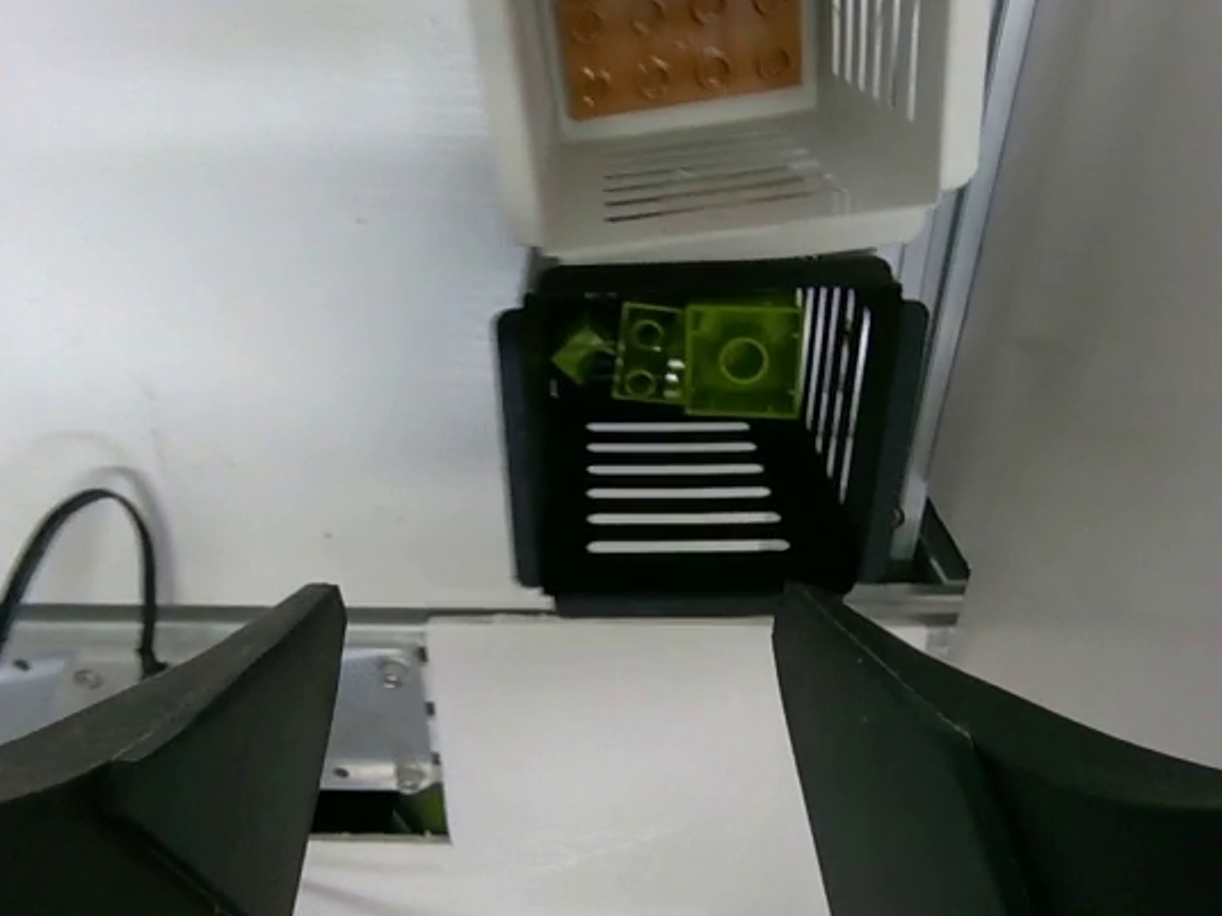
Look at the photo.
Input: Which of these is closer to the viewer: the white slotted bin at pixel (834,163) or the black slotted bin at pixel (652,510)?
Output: the white slotted bin
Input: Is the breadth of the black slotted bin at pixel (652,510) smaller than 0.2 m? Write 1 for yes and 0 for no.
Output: 1
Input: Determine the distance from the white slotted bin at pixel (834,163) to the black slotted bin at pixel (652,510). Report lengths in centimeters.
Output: roughly 9.8 cm
